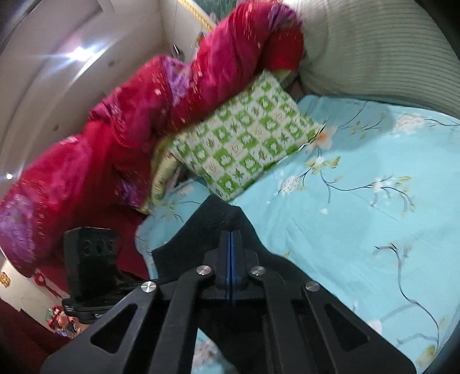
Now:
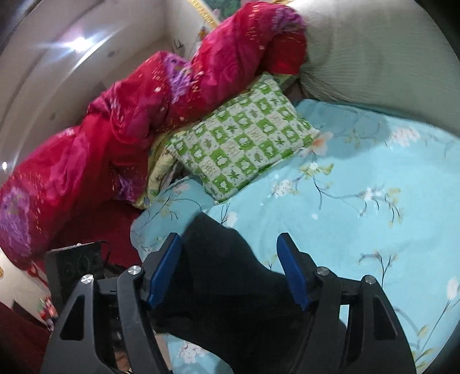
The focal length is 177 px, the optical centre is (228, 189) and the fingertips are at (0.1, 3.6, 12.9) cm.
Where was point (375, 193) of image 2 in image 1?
[385, 183]
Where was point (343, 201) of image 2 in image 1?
[353, 193]
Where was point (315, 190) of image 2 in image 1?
[323, 185]
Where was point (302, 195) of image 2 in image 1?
[309, 190]
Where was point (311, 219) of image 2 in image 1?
[320, 215]
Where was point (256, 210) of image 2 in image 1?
[262, 209]
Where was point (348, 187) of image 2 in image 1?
[356, 179]
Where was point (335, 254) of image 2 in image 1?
[348, 248]
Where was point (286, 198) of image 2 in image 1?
[293, 194]
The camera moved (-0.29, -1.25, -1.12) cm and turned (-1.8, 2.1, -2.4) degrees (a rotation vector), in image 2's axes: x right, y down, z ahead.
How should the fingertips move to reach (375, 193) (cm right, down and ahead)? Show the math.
In image 1: (385, 183)
Lens distortion: too large to triangulate
Estimated depth ≈ 21.5 cm
Right of the camera ≈ 24.1 cm
Down from the camera ≈ 0.7 cm
From the fingertips = (right, down, depth) − fingertips = (24.1, 0.7, 21.5) − (0.1, 3.6, 12.9) = (24.0, -2.9, 8.6) cm
Is that point where the fingertips would close? no
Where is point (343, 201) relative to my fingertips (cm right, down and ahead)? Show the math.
In image 1: (353, 193)
Lens distortion: too large to triangulate
Estimated depth ≈ 25.3 cm
Right of the camera ≈ 19.4 cm
Down from the camera ≈ 1.9 cm
From the fingertips = (right, down, depth) − fingertips = (19.4, 1.9, 25.3) − (0.1, 3.6, 12.9) = (19.3, -1.7, 12.4) cm
Is that point where the fingertips would close? no
